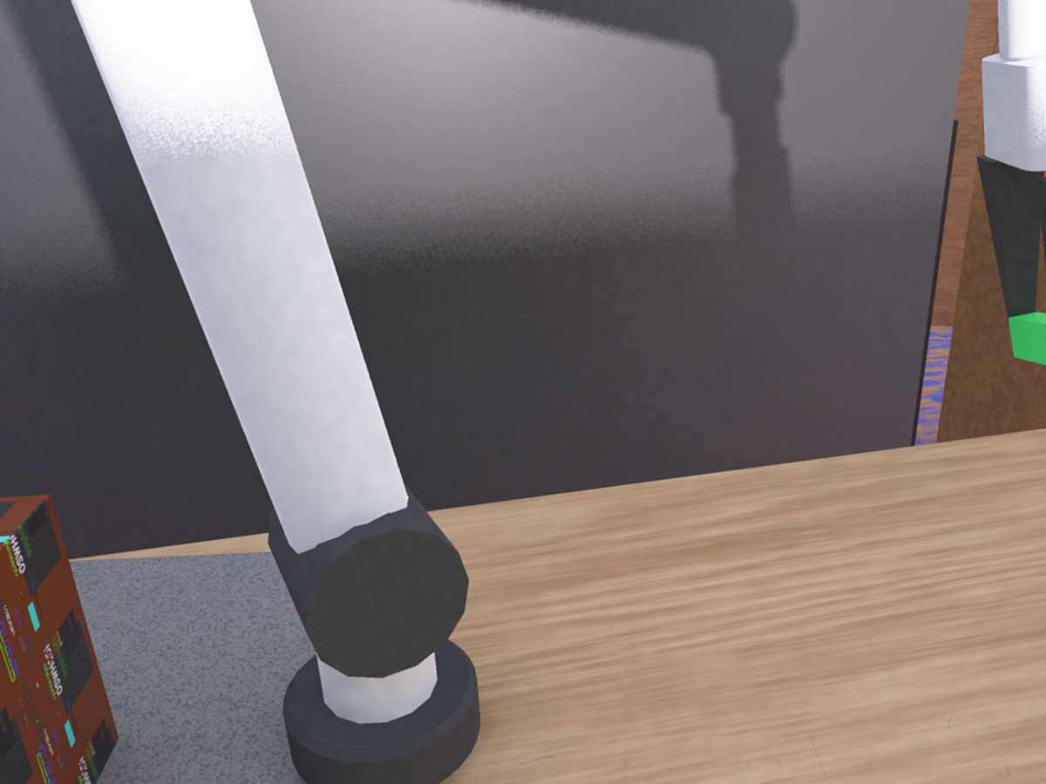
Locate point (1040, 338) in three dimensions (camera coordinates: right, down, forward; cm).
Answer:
(35.5, -3.7, 62.1)

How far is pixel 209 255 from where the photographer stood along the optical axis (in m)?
0.35

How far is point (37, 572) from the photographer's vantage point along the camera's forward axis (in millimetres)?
426

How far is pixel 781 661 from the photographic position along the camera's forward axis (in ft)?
1.76

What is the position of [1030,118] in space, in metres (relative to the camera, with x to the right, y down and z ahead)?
(0.308, -0.166, 0.550)

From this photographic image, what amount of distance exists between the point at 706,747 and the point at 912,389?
834 mm

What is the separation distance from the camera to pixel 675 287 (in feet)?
3.49

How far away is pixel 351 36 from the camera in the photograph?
35.32 inches

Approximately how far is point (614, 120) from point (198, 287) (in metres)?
0.70

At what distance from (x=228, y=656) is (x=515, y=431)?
570 mm

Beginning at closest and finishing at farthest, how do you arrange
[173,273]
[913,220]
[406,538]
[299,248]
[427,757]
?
1. [299,248]
2. [406,538]
3. [427,757]
4. [173,273]
5. [913,220]

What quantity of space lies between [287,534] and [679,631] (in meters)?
0.26

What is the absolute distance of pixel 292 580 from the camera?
1.395ft

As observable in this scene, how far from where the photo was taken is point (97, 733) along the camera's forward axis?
1.562ft

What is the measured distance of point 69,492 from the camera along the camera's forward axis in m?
1.02

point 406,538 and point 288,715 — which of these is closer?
point 406,538

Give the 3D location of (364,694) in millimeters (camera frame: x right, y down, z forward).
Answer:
(-78, 150, 448)

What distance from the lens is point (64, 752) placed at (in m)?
0.44

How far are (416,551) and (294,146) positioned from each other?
184 millimetres

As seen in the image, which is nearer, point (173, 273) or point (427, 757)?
point (427, 757)

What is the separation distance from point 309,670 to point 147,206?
0.61 meters

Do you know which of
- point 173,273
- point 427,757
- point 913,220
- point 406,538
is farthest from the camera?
point 913,220

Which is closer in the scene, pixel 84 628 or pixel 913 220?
pixel 84 628
